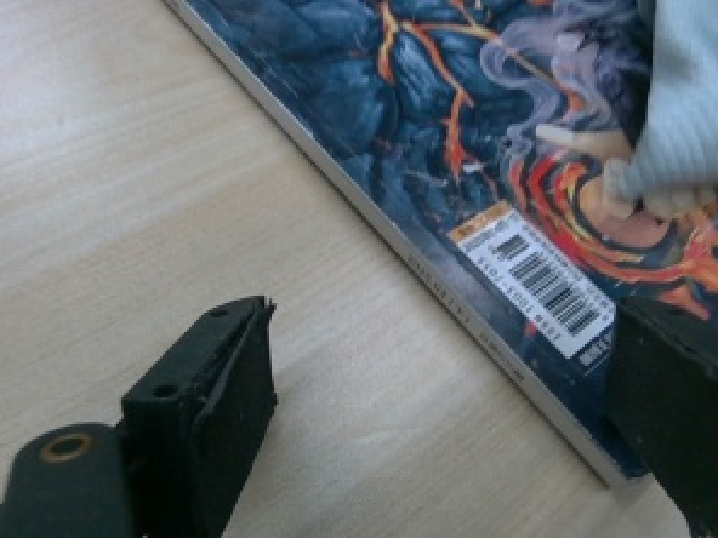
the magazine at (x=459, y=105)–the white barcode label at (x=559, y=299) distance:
7 cm
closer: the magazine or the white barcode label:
the white barcode label
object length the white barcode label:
4 cm
